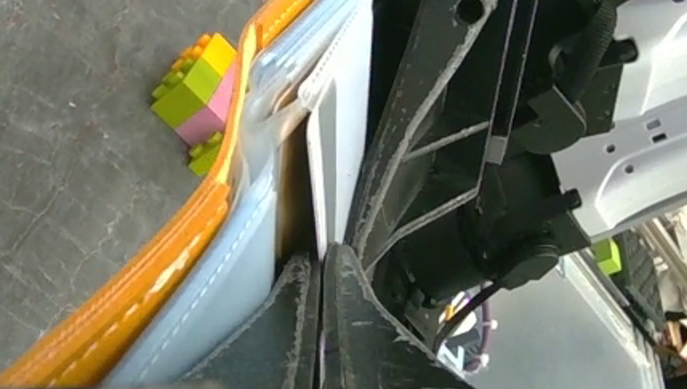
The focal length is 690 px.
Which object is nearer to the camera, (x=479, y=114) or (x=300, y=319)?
(x=300, y=319)

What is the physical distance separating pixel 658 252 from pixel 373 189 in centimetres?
130.9

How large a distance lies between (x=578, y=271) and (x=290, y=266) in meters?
0.837

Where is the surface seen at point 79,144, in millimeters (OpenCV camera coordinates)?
(-137, -26, 355)

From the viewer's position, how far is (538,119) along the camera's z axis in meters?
0.329

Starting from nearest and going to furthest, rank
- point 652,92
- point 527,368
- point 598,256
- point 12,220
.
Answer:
1. point 12,220
2. point 652,92
3. point 527,368
4. point 598,256

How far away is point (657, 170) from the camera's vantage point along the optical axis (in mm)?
438

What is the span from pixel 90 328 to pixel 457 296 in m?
0.511

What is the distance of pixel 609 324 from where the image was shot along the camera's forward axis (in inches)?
35.83

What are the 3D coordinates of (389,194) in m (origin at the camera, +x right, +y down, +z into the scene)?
(0.012, 0.000, 0.181)

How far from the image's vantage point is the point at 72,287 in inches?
12.50

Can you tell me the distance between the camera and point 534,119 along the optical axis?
32.9 cm

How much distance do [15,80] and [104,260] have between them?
101 mm

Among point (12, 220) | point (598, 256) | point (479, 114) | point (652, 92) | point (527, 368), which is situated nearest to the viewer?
point (479, 114)

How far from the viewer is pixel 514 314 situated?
68.8 centimetres

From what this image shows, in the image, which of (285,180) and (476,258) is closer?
(285,180)

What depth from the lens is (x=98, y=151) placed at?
1.191 ft

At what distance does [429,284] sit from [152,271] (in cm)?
44.7

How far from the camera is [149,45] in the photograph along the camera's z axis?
0.432 meters

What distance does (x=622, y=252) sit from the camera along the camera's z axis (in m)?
1.003

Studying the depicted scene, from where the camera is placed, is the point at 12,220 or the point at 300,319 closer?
the point at 300,319

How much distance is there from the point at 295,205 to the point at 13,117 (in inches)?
10.23

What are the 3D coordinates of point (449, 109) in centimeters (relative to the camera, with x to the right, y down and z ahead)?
(3.3, -2.7, 21.8)
